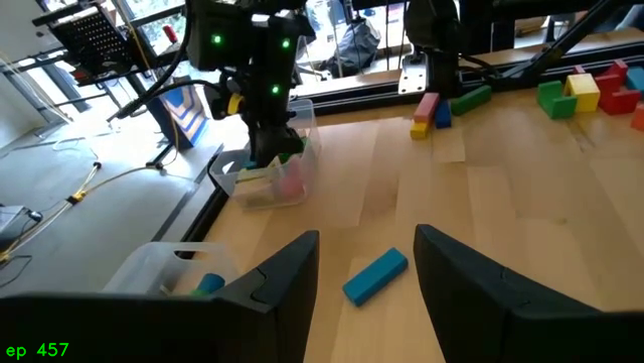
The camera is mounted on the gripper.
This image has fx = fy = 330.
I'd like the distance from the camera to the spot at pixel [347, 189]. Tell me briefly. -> Its depth is about 49.5 centimeters.
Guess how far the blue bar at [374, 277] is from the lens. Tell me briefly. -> I'd estimate 35.1 centimeters.
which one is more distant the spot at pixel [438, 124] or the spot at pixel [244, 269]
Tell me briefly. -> The spot at pixel [438, 124] is further away.
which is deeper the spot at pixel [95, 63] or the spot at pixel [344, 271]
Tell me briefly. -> The more distant is the spot at pixel [95, 63].
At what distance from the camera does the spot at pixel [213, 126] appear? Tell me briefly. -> I'd estimate 299.8 centimeters.
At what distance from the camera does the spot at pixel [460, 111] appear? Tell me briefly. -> The spot at pixel [460, 111] sits about 55.4 centimeters away.
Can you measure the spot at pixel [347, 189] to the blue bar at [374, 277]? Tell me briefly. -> Estimated: 17.3 centimeters.
